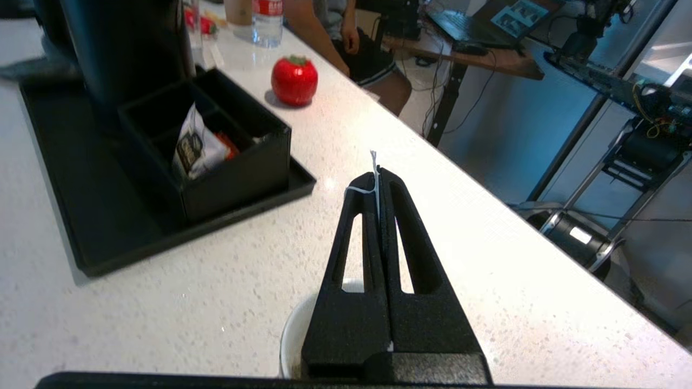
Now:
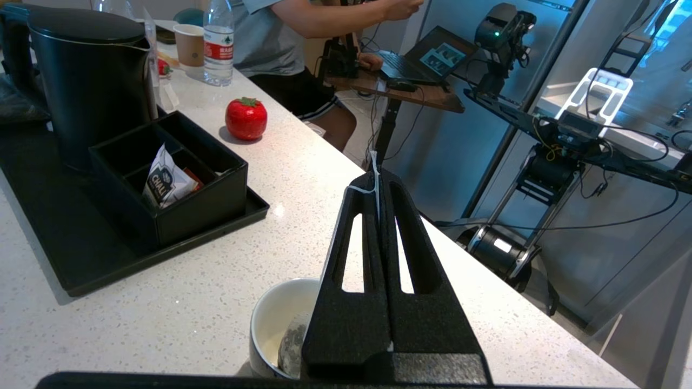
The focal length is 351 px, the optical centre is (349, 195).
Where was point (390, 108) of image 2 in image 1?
[453, 76]
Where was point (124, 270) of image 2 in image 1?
[146, 249]
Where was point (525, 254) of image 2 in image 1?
[609, 246]
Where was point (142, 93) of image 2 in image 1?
[176, 46]
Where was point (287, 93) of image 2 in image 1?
[342, 56]
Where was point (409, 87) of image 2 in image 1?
[478, 50]
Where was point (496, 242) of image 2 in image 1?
[573, 231]
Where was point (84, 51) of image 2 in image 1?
out of view
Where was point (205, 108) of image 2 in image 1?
[252, 71]
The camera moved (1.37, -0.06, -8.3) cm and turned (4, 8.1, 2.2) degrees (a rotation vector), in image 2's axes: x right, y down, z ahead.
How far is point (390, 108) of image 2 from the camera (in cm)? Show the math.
Same point in image 1: (453, 76)
Lens distortion: small
Without the rotation = (453, 76) rotated by (-4, -8.1, -2.2) degrees = (395, 103)
Disparity in x = 395 − 390 = 5 px, too small to triangulate
Depth by eye ≈ 145.7 cm
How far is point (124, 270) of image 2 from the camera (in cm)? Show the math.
Same point in image 1: (146, 249)
Lens distortion: small
Without the rotation = (146, 249) rotated by (-4, -8.1, -2.2) degrees = (73, 291)
Disparity in x = 73 − 124 = -51 px
Pixels from centre = 73 − 349 = -276 px
Depth = (focal length × move right − pixels from centre × move ahead) ÷ disparity = (351 × 1.37 − (-276) × (-8.3)) ÷ (-51) = (480.87 − 2290.8) ÷ (-51) = -1809.93 ÷ (-51) = 35.5 cm
